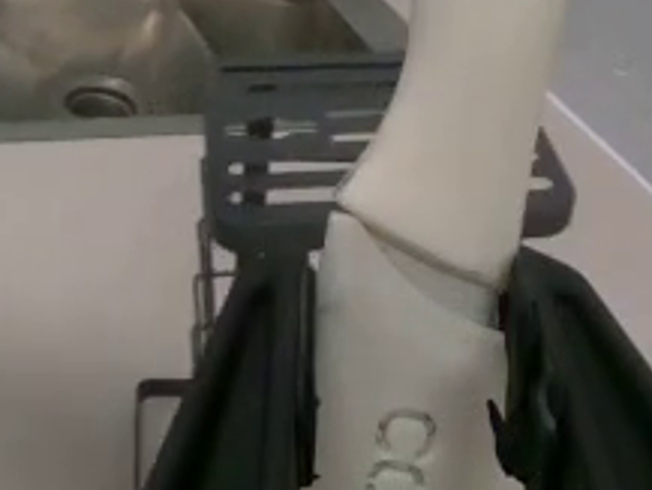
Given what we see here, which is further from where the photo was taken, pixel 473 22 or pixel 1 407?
pixel 1 407

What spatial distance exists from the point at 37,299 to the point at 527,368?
0.461 metres

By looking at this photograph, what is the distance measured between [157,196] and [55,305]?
0.124m

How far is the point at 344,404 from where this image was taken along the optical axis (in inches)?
4.69

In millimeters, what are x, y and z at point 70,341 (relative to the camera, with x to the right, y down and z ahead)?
(-134, 51, 513)

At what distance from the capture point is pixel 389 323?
0.116m

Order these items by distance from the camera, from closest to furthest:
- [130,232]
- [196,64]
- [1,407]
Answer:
[1,407], [130,232], [196,64]

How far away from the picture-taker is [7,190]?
1.993ft

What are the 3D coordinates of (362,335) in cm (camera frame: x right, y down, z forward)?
(0.4, 1.1, 11.7)

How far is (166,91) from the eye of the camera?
3.467ft

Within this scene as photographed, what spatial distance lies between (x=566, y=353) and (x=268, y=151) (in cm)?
23.8

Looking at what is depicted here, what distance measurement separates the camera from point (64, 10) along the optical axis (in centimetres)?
116.1

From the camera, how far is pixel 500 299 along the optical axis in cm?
12.1

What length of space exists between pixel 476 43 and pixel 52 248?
49.3 cm

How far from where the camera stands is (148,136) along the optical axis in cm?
68.3

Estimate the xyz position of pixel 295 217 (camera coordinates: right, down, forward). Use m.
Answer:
(-0.010, -0.008, 0.316)

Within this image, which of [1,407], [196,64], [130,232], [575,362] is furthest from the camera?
[196,64]

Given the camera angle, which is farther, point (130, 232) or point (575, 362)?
point (130, 232)

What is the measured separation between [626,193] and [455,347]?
675 millimetres

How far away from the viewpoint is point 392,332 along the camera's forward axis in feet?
0.381

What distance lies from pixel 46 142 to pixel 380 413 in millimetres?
576

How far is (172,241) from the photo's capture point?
1.959 ft
